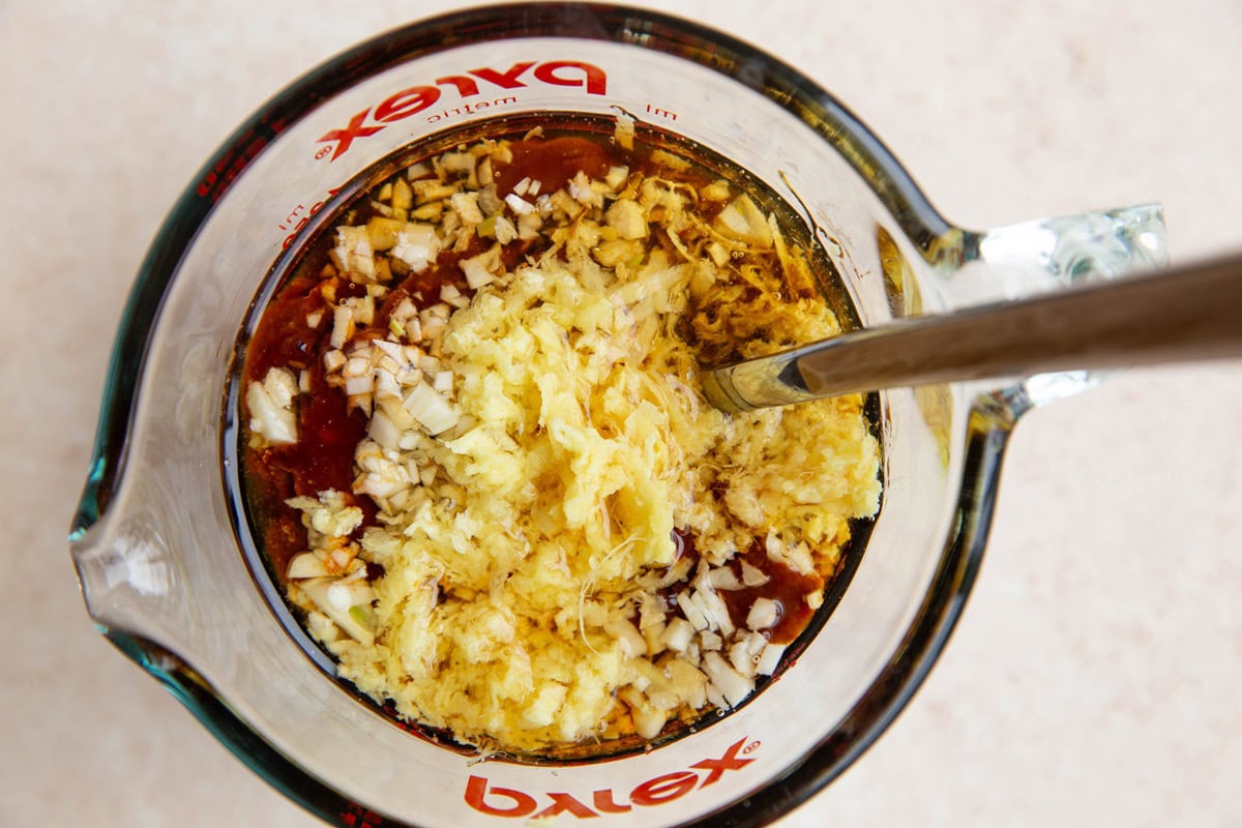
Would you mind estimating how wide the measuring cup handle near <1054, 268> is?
2.3 cm
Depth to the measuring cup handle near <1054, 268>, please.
14.8 cm
